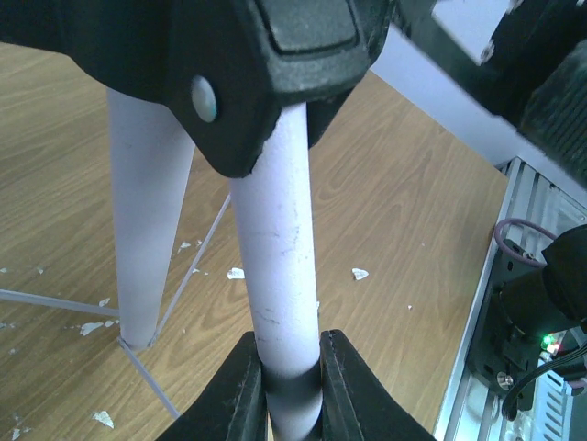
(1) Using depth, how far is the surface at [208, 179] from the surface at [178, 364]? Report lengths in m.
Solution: About 0.167 metres, straight-line.
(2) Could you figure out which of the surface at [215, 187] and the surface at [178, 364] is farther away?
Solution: The farther one is the surface at [215, 187].
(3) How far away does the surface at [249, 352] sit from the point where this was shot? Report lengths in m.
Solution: Roughly 0.074 metres from the viewpoint.
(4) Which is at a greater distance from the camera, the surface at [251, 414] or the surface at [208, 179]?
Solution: The more distant is the surface at [208, 179].
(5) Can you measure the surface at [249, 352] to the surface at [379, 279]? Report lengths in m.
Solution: Approximately 0.301 metres.
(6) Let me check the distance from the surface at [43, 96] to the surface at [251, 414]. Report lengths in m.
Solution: They're about 0.375 metres apart.
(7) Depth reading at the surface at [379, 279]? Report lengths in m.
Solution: Approximately 0.358 metres.
